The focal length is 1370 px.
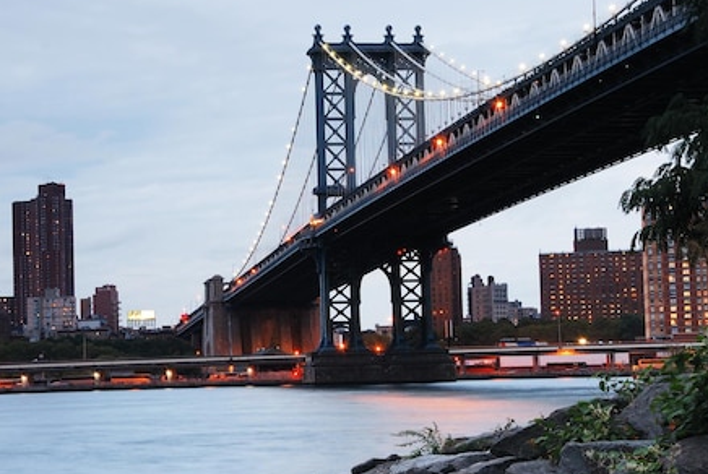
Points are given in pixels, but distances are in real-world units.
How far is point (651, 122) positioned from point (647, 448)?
821 inches

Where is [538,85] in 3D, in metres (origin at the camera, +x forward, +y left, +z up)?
(49.30, -6.59, 5.43)

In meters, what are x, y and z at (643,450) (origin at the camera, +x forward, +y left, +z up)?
(8.13, -1.72, -1.26)

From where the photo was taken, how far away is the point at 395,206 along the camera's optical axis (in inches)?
2624

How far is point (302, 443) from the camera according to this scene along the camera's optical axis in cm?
3298

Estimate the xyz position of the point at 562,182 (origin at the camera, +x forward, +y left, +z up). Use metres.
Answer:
(61.24, -9.28, 2.42)

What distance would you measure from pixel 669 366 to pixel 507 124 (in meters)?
40.4

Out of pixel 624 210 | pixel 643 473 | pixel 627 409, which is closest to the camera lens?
pixel 643 473

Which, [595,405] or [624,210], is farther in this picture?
[624,210]

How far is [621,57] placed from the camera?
40.9 metres

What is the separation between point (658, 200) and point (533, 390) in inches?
2040

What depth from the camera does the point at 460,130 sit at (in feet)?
186

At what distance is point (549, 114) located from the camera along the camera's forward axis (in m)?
48.3

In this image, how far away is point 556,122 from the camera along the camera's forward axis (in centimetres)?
4778

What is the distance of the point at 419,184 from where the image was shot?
61384 millimetres

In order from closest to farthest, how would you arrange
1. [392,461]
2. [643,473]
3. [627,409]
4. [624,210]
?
[643,473] < [627,409] < [392,461] < [624,210]

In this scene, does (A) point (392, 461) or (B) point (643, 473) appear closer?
(B) point (643, 473)

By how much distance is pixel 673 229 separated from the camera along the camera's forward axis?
25.6 metres

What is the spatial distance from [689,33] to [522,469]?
31.2 m

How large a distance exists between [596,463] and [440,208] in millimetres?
61308

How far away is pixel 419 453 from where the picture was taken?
38.5 feet

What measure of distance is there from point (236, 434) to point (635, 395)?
31055mm

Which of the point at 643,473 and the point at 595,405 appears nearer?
the point at 643,473
